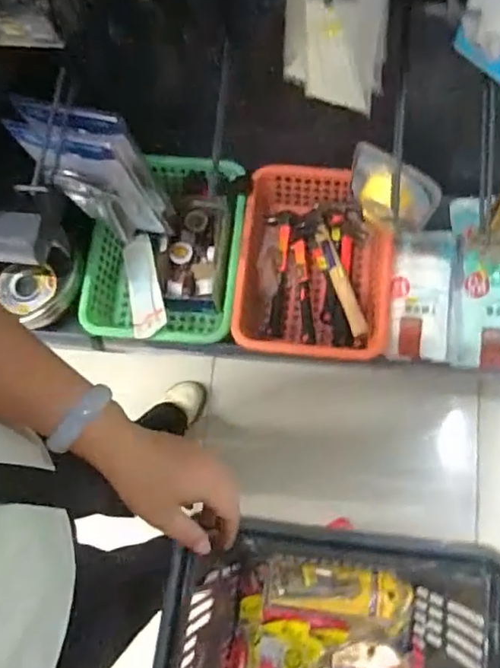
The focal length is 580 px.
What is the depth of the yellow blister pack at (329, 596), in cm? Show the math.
Edge pixels: (262, 584), (411, 606)
True size ≈ 18.9 cm
Size in the image = √((411 - 262)² + (606 - 584)²) = 151 px
Depth = focal length × true size / size in the image = 580 × 18.9 / 151 = 72.6 cm
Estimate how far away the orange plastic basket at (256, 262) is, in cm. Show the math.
Edge pixels: (311, 166), (311, 359)
True size ≈ 39.3 cm
Size in the image = 359 - 166 = 193 px
Depth = focal length × true size / size in the image = 580 × 39.3 / 193 = 118.1 cm
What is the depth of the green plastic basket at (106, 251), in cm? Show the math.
Edge pixels: (164, 155), (164, 345)
True size ≈ 38.1 cm
Size in the image = 345 - 155 = 190 px
Depth = focal length × true size / size in the image = 580 × 38.1 / 190 = 116.3 cm
